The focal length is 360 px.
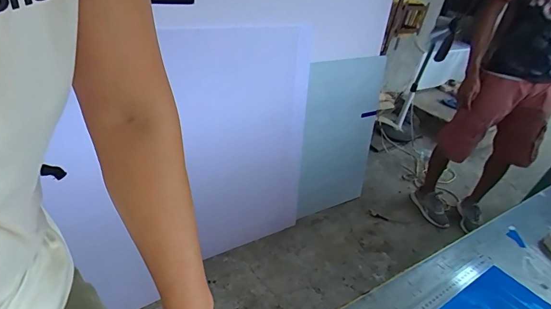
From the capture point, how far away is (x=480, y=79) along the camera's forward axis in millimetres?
1465

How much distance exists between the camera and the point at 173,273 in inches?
14.88

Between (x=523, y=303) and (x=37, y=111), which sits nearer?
(x=37, y=111)

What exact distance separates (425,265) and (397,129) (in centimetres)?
192.1

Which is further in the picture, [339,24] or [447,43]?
[447,43]

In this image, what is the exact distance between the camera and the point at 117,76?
29.0cm

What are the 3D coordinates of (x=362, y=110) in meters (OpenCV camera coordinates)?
(0.399, -0.201, 1.737)

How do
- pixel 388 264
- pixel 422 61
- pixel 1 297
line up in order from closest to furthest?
1. pixel 1 297
2. pixel 388 264
3. pixel 422 61

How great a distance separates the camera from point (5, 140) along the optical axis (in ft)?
0.726

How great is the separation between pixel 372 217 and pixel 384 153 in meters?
0.622

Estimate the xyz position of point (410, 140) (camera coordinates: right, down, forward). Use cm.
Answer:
(91.0, -8.9, 255.6)

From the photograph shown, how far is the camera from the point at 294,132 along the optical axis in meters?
1.483

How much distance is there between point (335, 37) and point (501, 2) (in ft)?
1.939

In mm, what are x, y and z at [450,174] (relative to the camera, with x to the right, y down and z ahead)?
(1072, 126, 2320)

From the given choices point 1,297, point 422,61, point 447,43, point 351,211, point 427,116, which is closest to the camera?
point 1,297

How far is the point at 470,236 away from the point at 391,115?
1.805m

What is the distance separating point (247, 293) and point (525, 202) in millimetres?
950

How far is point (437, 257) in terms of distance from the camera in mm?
684

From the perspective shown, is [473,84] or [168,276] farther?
[473,84]

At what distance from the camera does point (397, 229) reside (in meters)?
1.828

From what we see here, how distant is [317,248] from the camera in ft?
5.348

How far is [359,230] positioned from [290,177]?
20.26 inches

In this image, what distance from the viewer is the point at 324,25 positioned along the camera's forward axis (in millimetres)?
1448
